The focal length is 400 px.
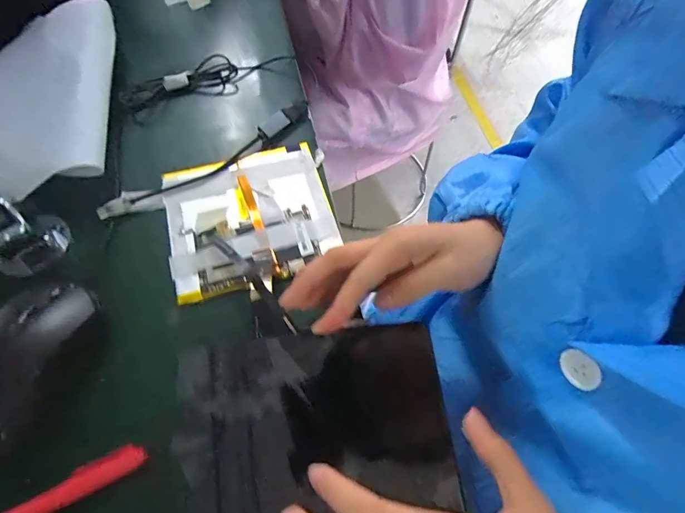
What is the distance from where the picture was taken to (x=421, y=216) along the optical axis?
122.0 centimetres

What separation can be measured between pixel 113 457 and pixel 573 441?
253 mm

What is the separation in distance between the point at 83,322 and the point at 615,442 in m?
0.315

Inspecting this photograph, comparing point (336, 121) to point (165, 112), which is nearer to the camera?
point (165, 112)

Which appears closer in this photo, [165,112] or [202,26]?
[165,112]

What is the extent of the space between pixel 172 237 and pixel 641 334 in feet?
0.985

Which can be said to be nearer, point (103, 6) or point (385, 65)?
point (103, 6)

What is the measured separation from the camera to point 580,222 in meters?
0.204

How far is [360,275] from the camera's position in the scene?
24.4 cm

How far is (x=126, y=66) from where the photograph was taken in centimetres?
37.3

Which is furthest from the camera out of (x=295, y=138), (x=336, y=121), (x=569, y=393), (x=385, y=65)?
(x=336, y=121)

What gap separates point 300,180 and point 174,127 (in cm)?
15.1

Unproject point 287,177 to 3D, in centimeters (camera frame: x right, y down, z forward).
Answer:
(-4.7, -6.8, 34.0)

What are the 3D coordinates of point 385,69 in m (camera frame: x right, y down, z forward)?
(0.064, -0.280, 0.593)

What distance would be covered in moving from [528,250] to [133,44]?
1.842 feet

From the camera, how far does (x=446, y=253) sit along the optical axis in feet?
0.794

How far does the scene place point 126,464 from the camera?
0.763ft

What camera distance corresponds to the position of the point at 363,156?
840 millimetres

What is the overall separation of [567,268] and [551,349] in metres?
0.045

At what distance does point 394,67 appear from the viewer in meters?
0.599

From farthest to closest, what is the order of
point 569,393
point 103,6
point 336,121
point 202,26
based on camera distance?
point 336,121 → point 202,26 → point 103,6 → point 569,393

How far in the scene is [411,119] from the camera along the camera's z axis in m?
0.800

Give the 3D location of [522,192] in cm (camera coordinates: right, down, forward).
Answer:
(11.5, -4.1, 25.3)
